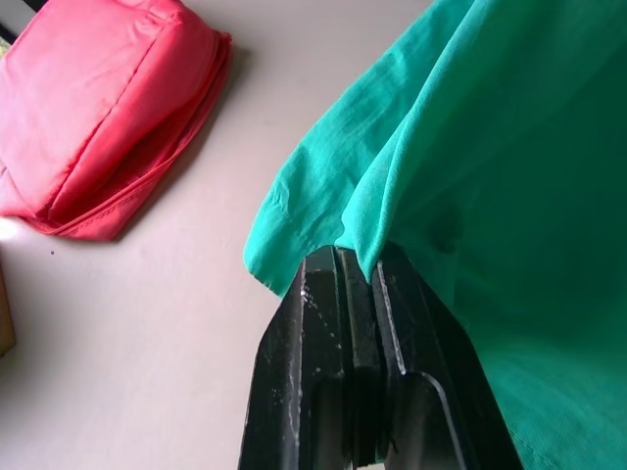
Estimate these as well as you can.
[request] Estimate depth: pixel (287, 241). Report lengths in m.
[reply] Around 0.116 meters.
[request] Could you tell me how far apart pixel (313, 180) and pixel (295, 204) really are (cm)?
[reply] My estimate is 0.9 centimeters.
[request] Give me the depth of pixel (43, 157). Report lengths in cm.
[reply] Looks like 23.4 centimeters.
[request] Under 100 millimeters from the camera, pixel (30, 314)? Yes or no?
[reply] no
